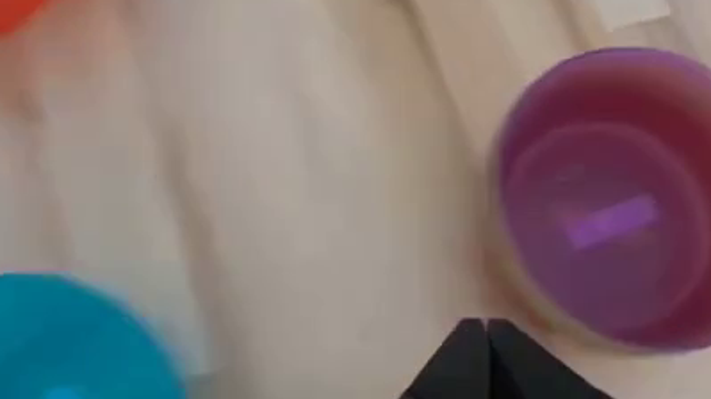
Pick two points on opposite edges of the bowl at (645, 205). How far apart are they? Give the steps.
True span ≈ 12.3 cm
Edges: (644, 48), (644, 346)
Span in pixels = 346 - 48 = 298 px
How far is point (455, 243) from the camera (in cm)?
27.3
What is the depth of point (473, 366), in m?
0.084
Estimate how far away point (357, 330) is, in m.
0.258
